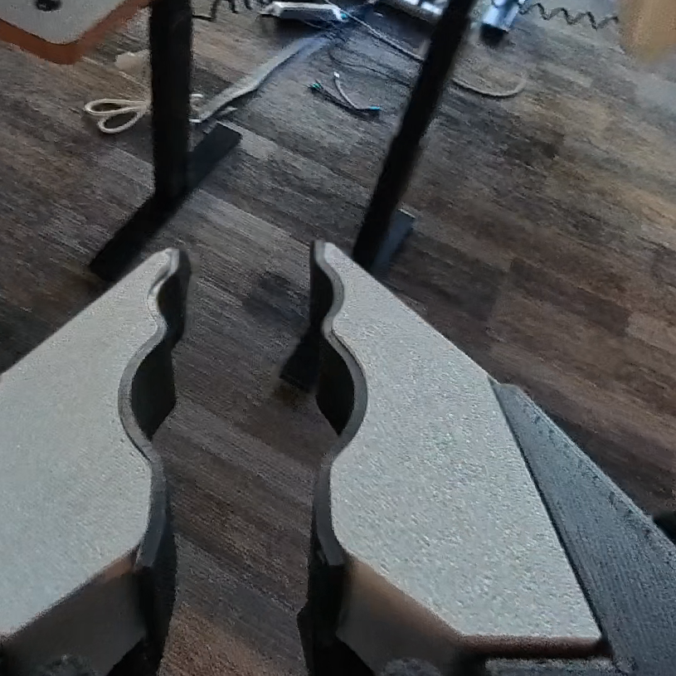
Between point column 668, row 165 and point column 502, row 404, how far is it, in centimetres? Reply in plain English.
In the real scene, point column 502, row 404 and point column 668, row 165 are separated by 217 centimetres, point to point.
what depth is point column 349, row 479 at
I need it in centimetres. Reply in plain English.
Point column 349, row 479 sits 8 centimetres from the camera.
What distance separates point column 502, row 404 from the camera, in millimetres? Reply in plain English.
The depth of point column 502, row 404 is 95 millimetres.
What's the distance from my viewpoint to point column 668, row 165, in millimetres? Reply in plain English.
Seen from the camera, point column 668, row 165 lies at a depth of 2011 millimetres.
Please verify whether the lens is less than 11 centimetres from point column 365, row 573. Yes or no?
Yes.
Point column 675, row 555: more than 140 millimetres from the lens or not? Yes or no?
No.
